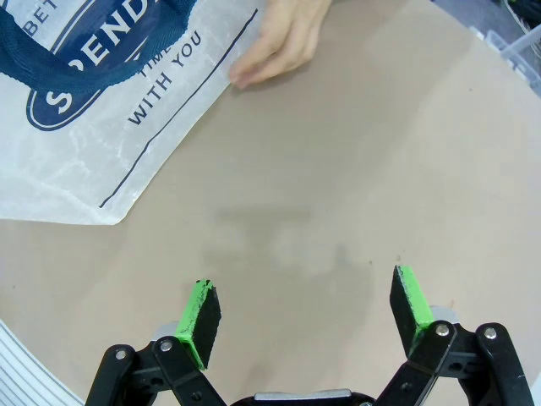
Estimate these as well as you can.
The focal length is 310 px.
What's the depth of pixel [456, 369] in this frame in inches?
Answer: 3.2 inches
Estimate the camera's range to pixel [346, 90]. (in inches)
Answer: 10.3 inches
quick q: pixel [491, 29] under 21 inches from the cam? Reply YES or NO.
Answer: NO
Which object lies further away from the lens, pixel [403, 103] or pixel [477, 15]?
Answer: pixel [477, 15]
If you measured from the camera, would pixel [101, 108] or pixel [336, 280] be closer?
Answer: pixel [101, 108]
